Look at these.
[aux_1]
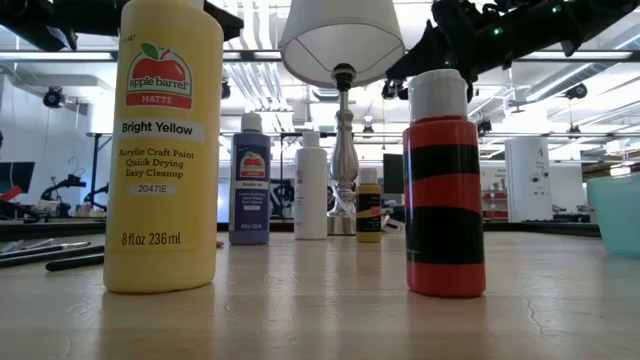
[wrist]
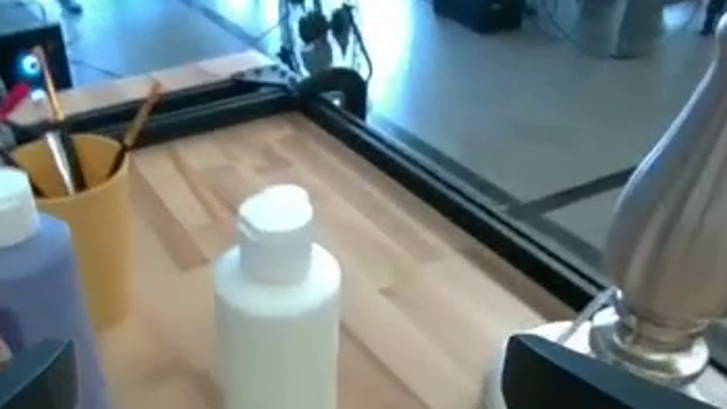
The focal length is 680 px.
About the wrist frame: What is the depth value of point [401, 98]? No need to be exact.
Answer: 283 centimetres
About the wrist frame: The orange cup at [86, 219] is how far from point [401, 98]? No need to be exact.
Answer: 252 centimetres
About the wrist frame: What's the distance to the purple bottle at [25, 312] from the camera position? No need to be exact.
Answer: 26 centimetres
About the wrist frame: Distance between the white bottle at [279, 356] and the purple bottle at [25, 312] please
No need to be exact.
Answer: 11 centimetres
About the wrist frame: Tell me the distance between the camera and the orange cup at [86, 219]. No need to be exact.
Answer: 36 centimetres
